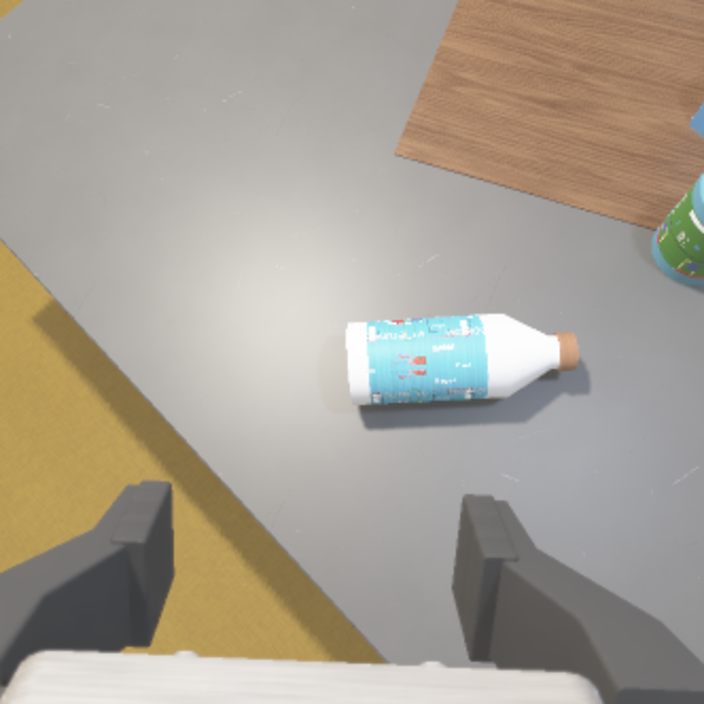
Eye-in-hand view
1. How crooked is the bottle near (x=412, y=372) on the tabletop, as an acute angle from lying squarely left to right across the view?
2°
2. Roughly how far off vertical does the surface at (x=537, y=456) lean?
90°
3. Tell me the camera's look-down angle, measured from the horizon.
74°
